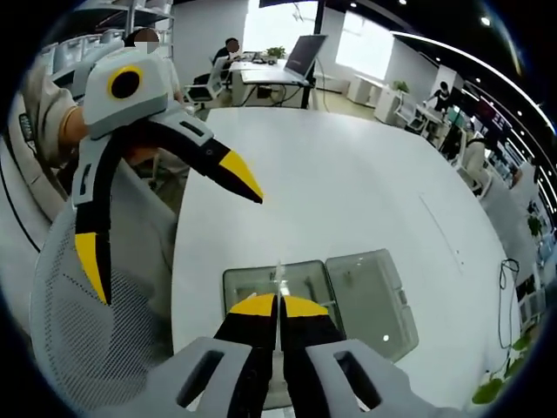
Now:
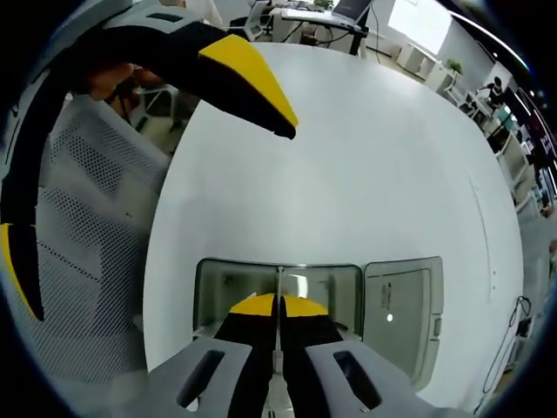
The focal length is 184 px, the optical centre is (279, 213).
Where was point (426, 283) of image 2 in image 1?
[381, 268]
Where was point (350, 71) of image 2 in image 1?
[302, 125]
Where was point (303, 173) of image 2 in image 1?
[275, 214]
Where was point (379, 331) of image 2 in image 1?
[353, 306]
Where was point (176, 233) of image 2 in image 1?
[191, 265]
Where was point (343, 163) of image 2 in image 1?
[302, 202]
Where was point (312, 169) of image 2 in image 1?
[280, 210]
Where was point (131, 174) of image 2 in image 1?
[149, 223]
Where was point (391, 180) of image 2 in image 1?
[340, 207]
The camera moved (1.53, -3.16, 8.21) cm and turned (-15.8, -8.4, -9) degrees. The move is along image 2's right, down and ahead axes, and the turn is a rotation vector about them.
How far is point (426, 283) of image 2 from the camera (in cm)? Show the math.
Same point in image 1: (381, 268)
Lens distortion: too large to triangulate
Estimated depth ≈ 13.4 cm
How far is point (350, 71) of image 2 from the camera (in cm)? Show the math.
Same point in image 1: (302, 125)
Lens distortion: too large to triangulate
Estimated depth ≈ 33.7 cm
